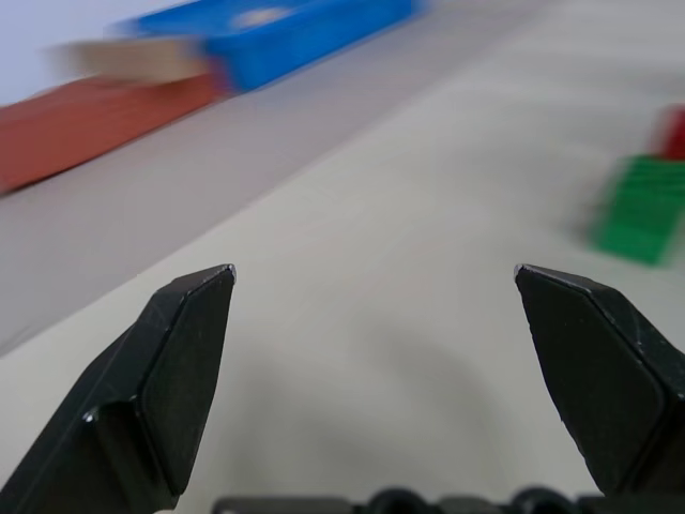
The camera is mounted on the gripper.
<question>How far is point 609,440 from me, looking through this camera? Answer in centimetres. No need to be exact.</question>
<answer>About 7cm.</answer>
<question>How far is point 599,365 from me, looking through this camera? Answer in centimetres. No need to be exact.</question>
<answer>About 7cm.</answer>
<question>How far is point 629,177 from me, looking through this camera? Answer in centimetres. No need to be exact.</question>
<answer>About 18cm.</answer>
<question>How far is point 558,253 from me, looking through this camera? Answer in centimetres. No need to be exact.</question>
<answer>About 20cm.</answer>
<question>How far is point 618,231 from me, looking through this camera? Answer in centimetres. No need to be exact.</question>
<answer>About 19cm.</answer>
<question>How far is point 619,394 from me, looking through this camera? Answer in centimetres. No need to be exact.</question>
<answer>About 7cm.</answer>
